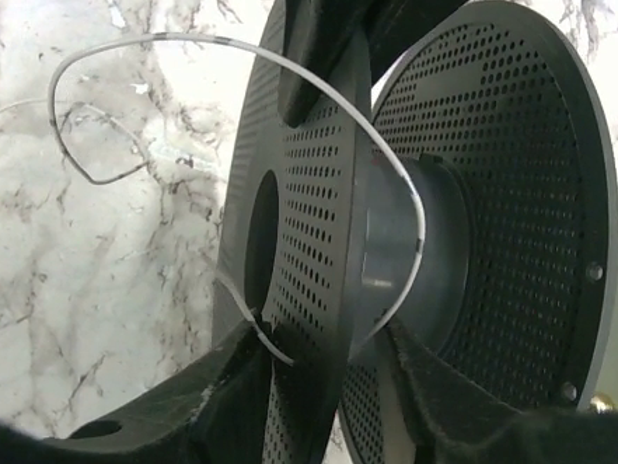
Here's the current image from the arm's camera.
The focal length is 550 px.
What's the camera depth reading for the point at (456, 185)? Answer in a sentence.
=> The point at (456, 185) has a depth from the camera of 0.187 m.
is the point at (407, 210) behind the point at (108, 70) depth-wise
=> Nope
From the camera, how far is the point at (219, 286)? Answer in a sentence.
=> Along the camera's viewing axis, the point at (219, 286) is 0.271 m out.
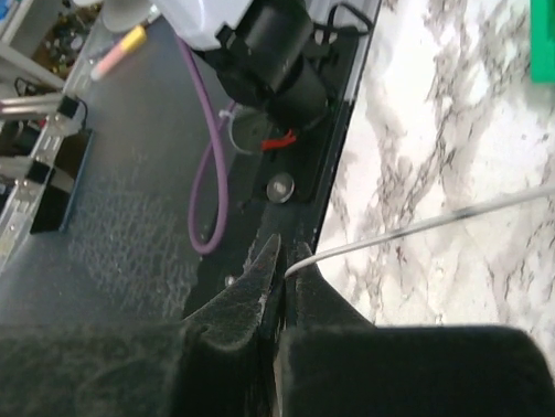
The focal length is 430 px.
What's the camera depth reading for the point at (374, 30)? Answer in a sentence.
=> The point at (374, 30) has a depth from the camera of 0.435 m.
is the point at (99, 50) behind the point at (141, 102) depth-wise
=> Yep
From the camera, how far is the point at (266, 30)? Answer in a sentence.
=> Along the camera's viewing axis, the point at (266, 30) is 0.315 m out.
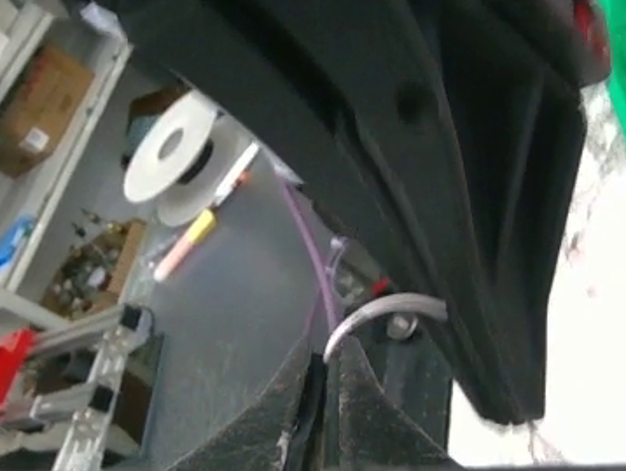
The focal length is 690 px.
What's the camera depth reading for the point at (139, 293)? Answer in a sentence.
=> The point at (139, 293) has a depth from the camera of 0.975 m.
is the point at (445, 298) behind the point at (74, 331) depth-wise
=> Nope
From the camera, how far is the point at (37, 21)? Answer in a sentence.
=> Along the camera's viewing axis, the point at (37, 21) is 2.458 m out.
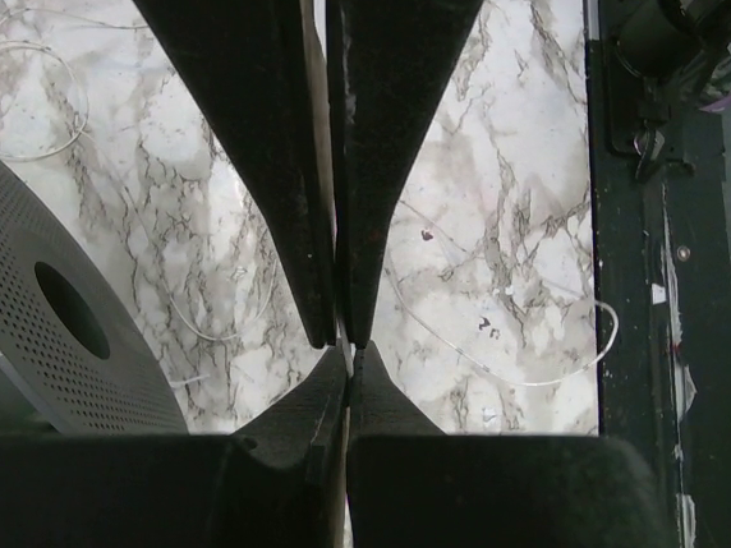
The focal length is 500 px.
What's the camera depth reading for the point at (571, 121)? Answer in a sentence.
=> The point at (571, 121) has a depth from the camera of 0.425 m.
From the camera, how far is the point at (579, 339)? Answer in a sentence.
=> Along the camera's viewing axis, the point at (579, 339) is 0.384 m out.
